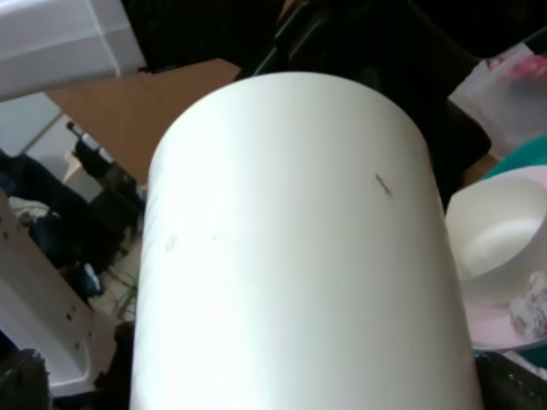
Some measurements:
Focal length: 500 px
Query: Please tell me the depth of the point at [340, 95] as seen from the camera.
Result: 3.8 inches
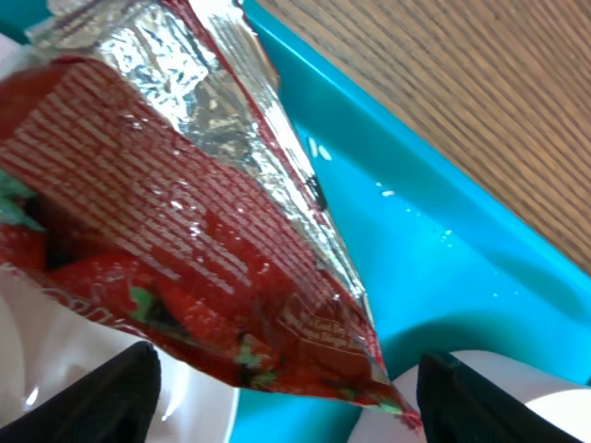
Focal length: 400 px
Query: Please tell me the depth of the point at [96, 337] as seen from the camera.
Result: 4.5 inches
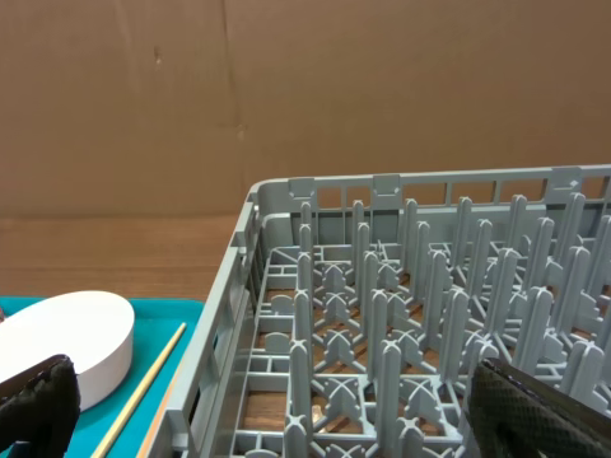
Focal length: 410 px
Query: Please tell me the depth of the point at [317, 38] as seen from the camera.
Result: 20.7 inches
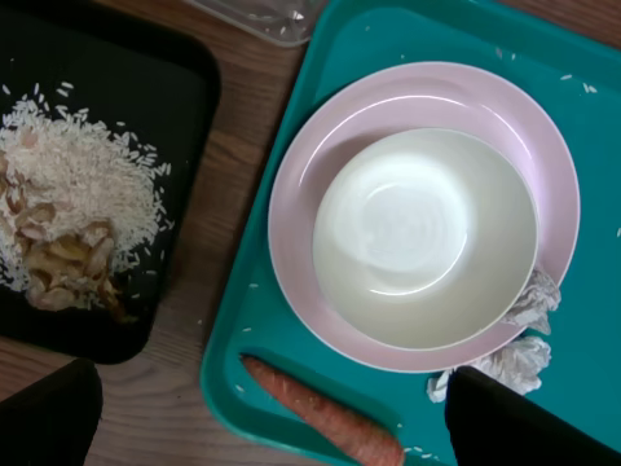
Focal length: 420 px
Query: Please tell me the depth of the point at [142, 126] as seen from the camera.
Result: 9.7 inches
